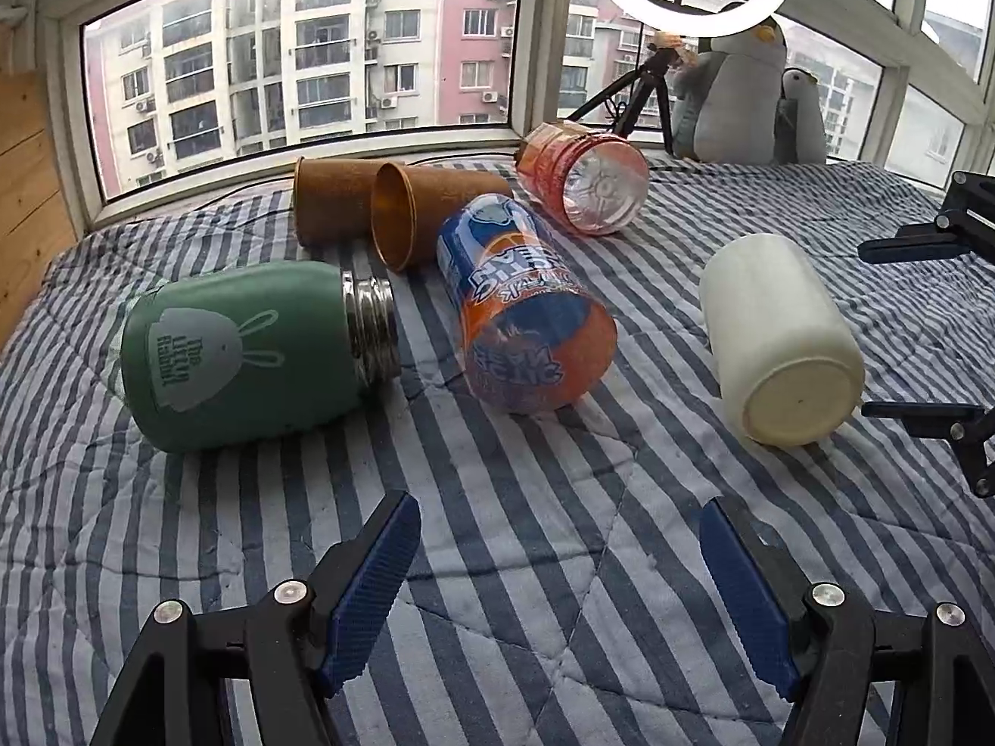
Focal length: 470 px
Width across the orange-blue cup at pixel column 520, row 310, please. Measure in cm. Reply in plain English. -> The width across the orange-blue cup at pixel column 520, row 310 works out to 5.6 centimetres.
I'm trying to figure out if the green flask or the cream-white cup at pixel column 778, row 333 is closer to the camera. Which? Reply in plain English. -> In the depth comparison of the green flask and the cream-white cup at pixel column 778, row 333, the closer one is the green flask.
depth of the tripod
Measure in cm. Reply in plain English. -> The tripod sits 52.3 centimetres from the camera.
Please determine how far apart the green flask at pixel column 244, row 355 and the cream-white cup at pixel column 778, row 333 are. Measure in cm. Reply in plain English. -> As the crow flies, the green flask to the cream-white cup at pixel column 778, row 333 is 21.5 centimetres.
